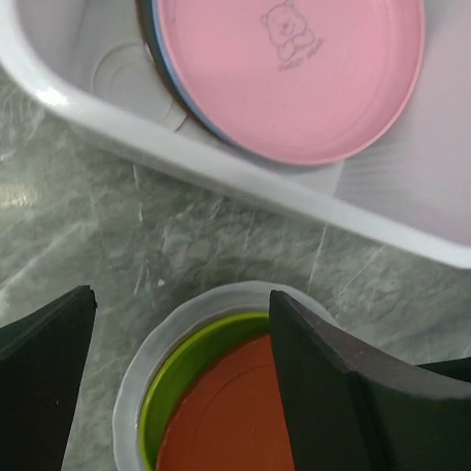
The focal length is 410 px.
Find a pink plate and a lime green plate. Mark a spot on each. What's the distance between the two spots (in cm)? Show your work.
Pink plate: pixel (300, 81), depth ≈ 29.5 cm
Lime green plate: pixel (223, 335), depth ≈ 27.2 cm
Gap across the image ≈ 19.0 cm
Depth gap = 29.5 - 27.2 = 2.3 cm
Straight-line distance = √(gap across the image² + depth gap²) = √(19.0² + 2.3²) = 19.1 cm
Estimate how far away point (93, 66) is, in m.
0.28
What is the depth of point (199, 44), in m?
0.27
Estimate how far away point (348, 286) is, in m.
0.39
